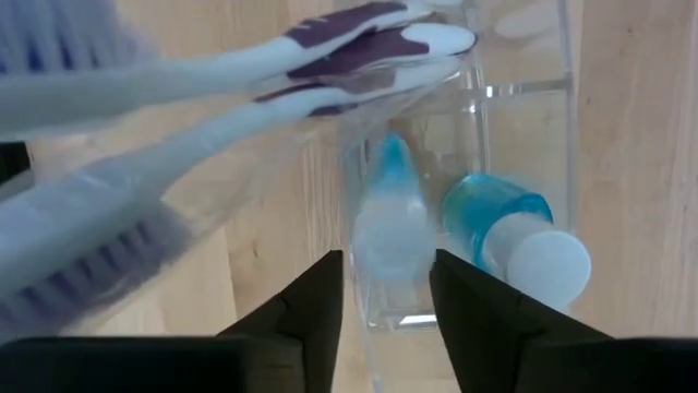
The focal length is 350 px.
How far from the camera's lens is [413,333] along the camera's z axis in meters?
0.201

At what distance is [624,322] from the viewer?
19.1 cm

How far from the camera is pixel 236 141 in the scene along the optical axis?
0.182 meters

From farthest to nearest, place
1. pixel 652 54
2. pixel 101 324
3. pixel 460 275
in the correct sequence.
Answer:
1. pixel 101 324
2. pixel 652 54
3. pixel 460 275

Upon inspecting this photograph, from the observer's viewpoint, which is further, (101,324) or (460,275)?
(101,324)

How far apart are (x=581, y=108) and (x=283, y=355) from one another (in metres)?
0.181

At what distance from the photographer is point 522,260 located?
0.098m

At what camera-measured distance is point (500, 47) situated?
164 mm

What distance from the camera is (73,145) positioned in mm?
186

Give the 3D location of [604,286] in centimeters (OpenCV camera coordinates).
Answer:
(13.6, 4.7, 18.7)

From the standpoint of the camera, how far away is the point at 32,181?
192mm

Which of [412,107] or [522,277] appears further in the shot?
[412,107]

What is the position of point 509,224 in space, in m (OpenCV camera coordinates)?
(0.049, 0.008, 0.110)

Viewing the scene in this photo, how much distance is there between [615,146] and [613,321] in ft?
0.315

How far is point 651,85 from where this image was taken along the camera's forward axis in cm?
16.3

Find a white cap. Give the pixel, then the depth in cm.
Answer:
(524,246), 9.9 cm

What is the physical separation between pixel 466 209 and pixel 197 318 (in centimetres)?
16.6

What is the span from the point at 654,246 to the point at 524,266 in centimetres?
13.6
